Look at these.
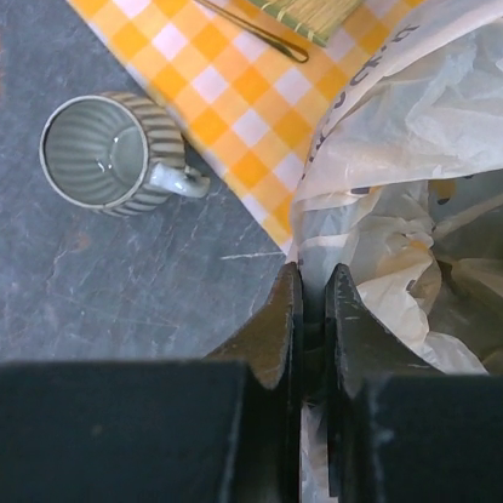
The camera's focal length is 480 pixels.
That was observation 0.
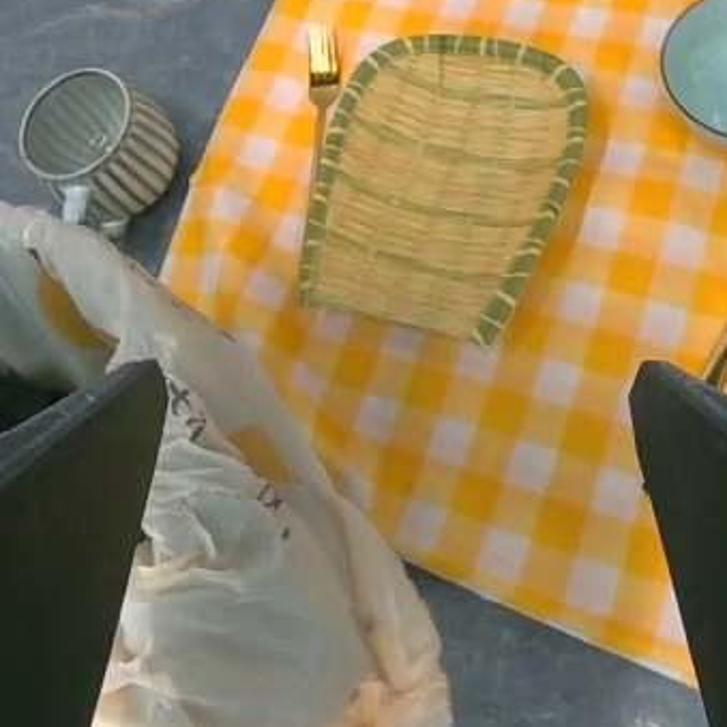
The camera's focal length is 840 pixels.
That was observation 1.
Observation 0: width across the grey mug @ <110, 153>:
10.7 cm.
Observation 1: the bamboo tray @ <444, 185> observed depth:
56.6 cm.
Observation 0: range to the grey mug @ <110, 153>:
42.0 cm.
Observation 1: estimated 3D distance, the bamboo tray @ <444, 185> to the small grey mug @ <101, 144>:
25.2 cm.
